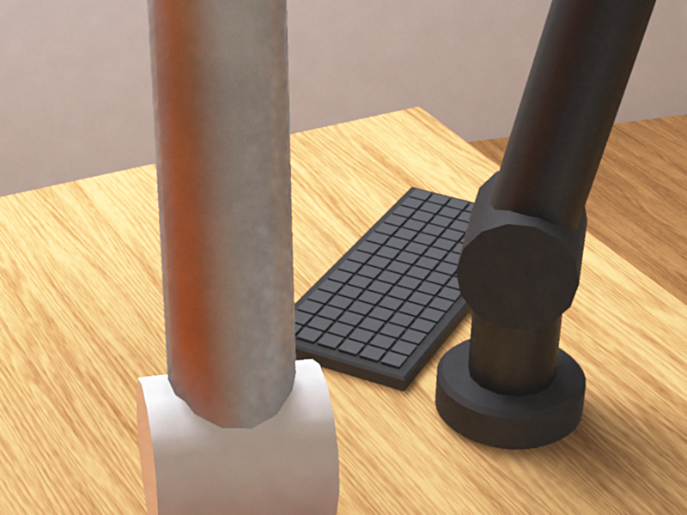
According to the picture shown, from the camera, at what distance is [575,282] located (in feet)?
3.910

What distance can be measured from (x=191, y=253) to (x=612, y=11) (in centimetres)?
38.0

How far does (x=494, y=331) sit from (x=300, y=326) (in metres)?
0.197

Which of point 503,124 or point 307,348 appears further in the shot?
point 503,124

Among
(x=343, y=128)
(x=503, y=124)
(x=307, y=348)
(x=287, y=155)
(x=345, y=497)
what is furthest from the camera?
(x=503, y=124)

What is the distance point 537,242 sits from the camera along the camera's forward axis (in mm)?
1182

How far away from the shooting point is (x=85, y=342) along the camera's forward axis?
137.7cm

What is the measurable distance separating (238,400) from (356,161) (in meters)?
0.796

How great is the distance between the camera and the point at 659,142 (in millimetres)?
3513

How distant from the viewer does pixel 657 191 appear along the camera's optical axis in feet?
10.901

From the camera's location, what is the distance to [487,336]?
1.252 m

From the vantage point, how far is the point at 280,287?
0.893 m

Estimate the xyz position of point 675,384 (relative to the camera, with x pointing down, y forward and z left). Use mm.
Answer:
(102, 1349, -268)

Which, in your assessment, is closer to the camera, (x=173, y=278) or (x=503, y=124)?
(x=173, y=278)

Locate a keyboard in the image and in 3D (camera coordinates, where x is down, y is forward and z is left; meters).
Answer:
[389,293], at (0.031, 1.424, -0.039)

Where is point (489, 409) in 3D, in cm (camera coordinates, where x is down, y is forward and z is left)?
(11.4, 125.3, -10.9)

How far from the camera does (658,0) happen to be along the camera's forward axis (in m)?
3.469

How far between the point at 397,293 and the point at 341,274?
57 millimetres
